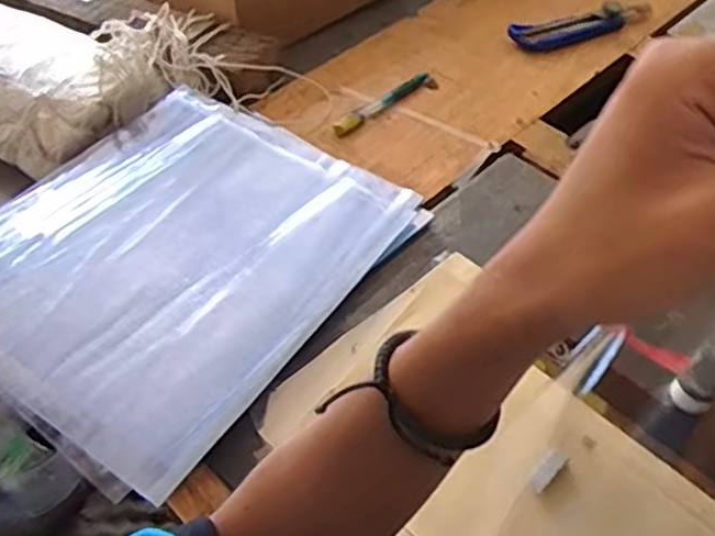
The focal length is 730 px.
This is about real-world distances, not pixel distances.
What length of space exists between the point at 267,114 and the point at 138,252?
0.220 metres

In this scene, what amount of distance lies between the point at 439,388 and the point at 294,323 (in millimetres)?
271

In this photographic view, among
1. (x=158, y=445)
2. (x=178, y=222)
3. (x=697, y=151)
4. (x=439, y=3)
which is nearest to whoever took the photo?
(x=697, y=151)

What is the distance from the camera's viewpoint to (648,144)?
0.207 m

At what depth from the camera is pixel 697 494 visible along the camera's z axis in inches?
18.43

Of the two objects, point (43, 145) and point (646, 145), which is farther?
point (43, 145)

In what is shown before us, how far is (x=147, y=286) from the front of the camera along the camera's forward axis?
0.559 metres

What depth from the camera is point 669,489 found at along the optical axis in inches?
18.56

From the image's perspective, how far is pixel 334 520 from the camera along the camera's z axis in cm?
34.3

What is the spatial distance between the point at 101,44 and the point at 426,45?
1.143ft

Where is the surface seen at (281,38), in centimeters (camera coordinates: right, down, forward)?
(-8.5, -25.5, 81.2)

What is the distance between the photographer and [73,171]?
0.657m

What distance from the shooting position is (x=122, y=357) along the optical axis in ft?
1.693

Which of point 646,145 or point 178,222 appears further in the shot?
point 178,222

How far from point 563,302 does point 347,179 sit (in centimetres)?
41.9

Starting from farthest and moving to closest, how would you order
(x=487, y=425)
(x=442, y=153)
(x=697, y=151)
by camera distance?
(x=442, y=153), (x=487, y=425), (x=697, y=151)

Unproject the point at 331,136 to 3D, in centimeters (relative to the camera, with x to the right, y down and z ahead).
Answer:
(-2.6, -13.0, 72.0)

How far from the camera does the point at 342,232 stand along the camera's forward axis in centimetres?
59.2

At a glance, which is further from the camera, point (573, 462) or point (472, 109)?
point (472, 109)

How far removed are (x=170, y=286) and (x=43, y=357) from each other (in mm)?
104

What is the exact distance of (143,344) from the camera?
0.523 metres

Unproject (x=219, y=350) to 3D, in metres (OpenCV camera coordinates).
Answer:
(-0.100, 0.060, 0.523)

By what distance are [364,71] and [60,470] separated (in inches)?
34.94
